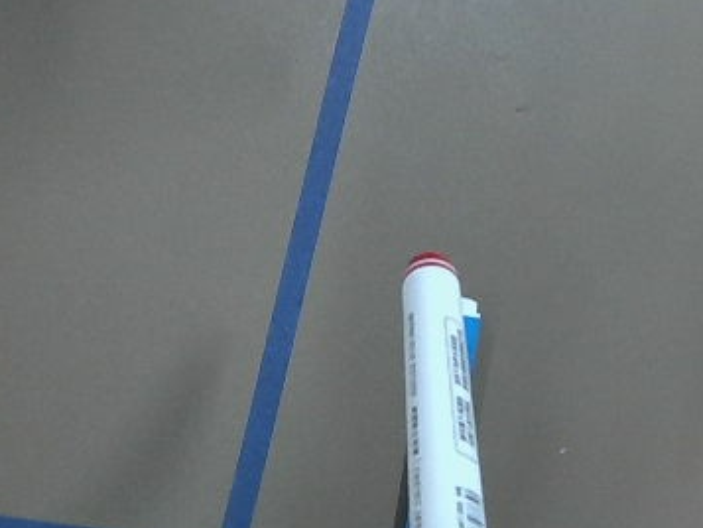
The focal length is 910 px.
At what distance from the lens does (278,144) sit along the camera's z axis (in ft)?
1.063

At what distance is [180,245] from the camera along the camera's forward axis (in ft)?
1.030

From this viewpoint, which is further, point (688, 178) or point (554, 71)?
point (688, 178)

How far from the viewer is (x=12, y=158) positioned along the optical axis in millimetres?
295

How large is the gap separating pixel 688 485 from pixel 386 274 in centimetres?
16.7

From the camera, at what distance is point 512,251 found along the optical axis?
1.171ft

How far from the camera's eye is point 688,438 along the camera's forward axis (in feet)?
1.275

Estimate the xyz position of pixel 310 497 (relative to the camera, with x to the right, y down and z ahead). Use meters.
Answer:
(-0.015, 0.084, 0.332)

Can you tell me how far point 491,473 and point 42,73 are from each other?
0.717ft

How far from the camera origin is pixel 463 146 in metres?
0.348

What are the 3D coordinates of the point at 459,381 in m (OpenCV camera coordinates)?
(0.024, 0.026, 0.200)

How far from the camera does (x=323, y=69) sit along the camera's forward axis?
32.9 cm

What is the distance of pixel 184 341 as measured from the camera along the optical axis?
315 millimetres

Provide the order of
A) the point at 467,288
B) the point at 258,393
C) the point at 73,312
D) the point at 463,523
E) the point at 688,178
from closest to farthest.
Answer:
the point at 463,523 < the point at 73,312 < the point at 258,393 < the point at 467,288 < the point at 688,178

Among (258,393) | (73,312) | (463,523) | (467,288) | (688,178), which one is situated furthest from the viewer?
(688,178)

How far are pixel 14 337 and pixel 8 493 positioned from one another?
0.163ft

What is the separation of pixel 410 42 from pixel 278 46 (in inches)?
2.01

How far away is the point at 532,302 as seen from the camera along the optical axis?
36.1 centimetres

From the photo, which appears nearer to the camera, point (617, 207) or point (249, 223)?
point (249, 223)

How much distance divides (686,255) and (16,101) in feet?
0.885

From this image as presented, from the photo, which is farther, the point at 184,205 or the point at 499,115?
the point at 499,115

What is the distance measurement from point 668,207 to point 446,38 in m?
0.122

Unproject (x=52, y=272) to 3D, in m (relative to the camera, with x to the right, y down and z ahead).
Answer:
(-0.097, 0.003, 0.301)
